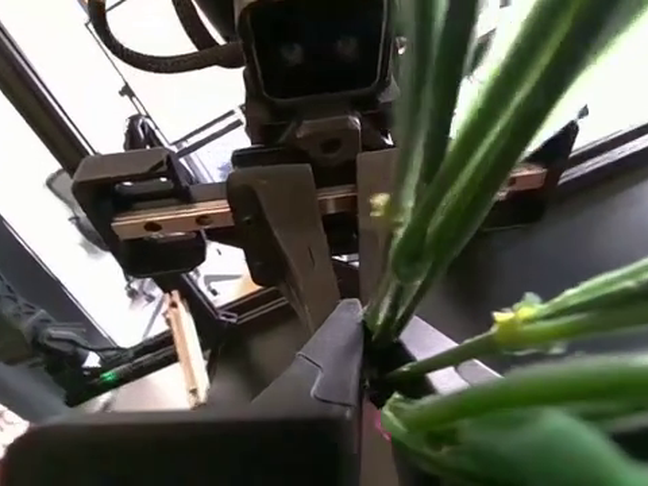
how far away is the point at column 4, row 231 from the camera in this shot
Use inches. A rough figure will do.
90 in
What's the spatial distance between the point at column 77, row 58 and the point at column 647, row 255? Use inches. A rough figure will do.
134 in
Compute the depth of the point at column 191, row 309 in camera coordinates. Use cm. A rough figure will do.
61 cm
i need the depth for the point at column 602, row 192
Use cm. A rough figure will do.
51 cm
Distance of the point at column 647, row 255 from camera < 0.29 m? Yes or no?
no
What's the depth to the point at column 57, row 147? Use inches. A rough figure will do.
20 in
